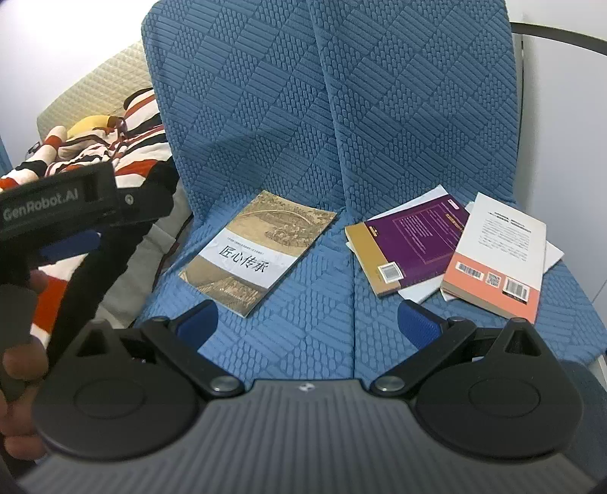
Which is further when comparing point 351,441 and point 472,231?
point 472,231

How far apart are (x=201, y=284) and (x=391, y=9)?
1.753ft

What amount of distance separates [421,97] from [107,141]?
1303 mm

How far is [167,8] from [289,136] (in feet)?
1.21

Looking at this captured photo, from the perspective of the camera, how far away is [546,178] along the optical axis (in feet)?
1.35

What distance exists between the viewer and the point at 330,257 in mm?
441

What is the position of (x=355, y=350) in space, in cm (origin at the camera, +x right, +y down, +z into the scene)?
(5.7, 13.9, 30.8)

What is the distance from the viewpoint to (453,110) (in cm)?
39.3

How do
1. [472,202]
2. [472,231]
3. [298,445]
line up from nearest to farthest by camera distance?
[298,445] < [472,231] < [472,202]

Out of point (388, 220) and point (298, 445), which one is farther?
point (388, 220)

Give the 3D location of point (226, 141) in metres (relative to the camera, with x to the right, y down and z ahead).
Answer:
(-0.154, -0.172, 0.505)

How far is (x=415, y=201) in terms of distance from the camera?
491 millimetres

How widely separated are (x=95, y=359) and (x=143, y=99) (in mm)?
1516

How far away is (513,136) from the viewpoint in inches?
15.29

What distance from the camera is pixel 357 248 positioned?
0.42 metres

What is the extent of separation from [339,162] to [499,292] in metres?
0.33

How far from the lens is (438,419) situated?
4.1 centimetres

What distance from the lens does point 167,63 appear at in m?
0.42

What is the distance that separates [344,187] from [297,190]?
102mm

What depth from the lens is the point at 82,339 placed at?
6.3 cm

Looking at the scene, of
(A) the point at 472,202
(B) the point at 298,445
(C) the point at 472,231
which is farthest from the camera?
(A) the point at 472,202

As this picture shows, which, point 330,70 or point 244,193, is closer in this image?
point 330,70

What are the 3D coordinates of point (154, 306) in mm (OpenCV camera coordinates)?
(-262, 128, 422)
